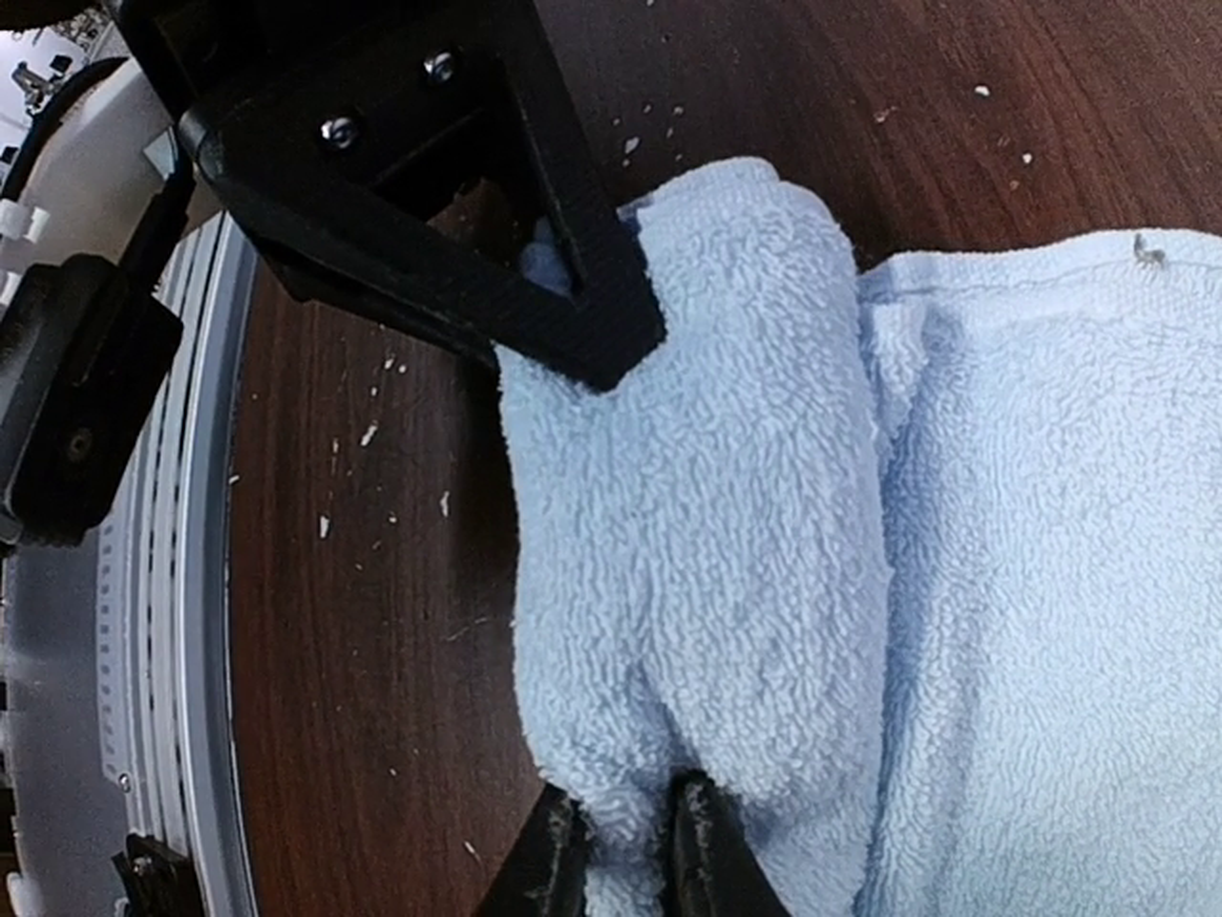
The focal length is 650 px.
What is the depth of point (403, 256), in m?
0.09
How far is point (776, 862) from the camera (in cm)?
8.0
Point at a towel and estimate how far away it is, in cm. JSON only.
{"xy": [701, 612], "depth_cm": 8.3}
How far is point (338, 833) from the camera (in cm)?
16.2
